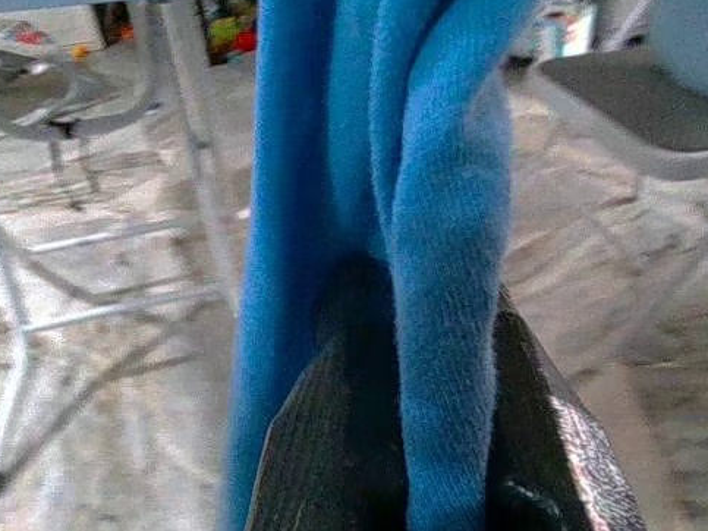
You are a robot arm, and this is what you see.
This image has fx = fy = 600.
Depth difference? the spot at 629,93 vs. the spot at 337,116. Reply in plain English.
It's 84.6 cm deeper.
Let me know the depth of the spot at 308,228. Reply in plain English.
Its depth is about 9.8 cm.
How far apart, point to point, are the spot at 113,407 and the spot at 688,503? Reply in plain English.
They're about 90.7 cm apart.
